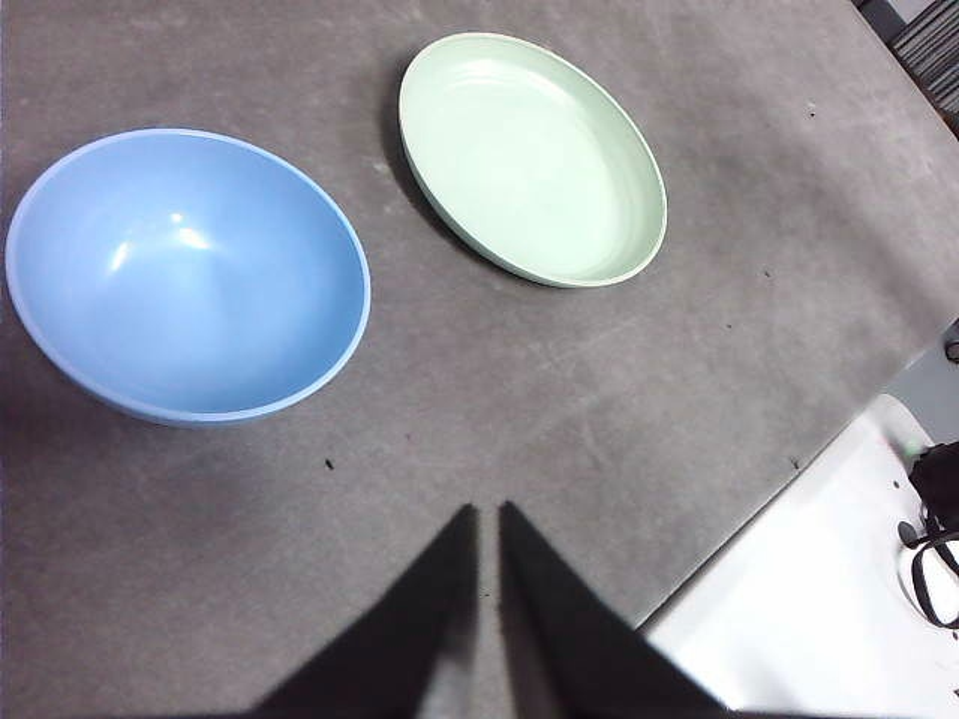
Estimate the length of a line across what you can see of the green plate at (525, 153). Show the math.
Physical size ≈ 19.7 cm
Opposite edges: (421, 52), (639, 270)
Apparent size = √((639 - 421)² + (270 - 52)²) = 308 px
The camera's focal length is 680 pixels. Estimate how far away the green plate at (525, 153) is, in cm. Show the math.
Depth = focal length · physical size / apparent size = 680 · 19.7 / 308 = 43.5 cm
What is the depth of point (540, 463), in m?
0.376
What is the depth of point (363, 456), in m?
0.332
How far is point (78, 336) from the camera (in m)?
0.277
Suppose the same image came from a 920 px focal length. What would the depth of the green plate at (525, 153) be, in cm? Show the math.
Depth = focal length · physical size / apparent size = 920 · 19.7 / 308 = 58.8 cm
